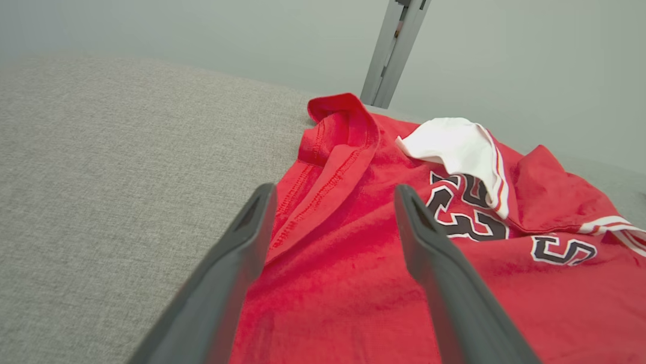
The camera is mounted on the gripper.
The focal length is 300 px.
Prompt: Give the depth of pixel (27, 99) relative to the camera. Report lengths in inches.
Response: 9.7 inches

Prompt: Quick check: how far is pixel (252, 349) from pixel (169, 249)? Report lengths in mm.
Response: 76 millimetres

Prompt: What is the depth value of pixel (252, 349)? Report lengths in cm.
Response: 14.0 centimetres

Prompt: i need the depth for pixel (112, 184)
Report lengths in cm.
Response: 19.4 centimetres

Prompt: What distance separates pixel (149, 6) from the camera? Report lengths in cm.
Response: 56.7 centimetres

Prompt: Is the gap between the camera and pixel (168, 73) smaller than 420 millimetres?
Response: yes

